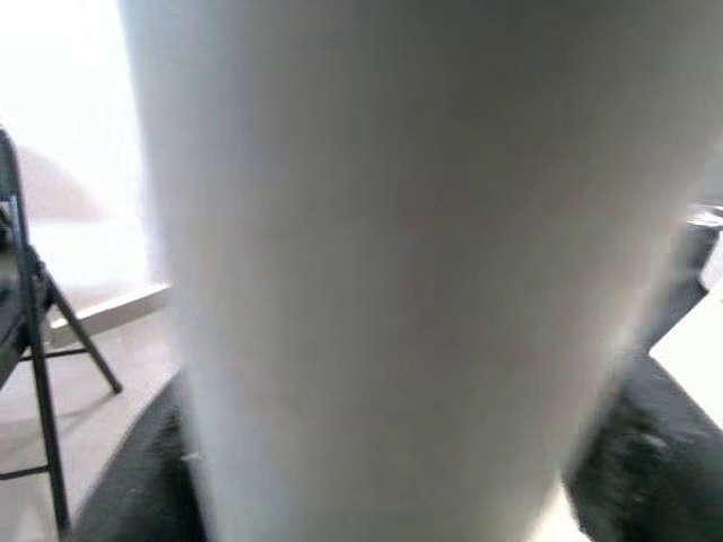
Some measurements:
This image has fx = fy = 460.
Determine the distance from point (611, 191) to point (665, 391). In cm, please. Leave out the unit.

3.6

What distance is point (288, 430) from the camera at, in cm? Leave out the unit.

5.9

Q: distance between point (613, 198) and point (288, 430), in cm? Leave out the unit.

4.7

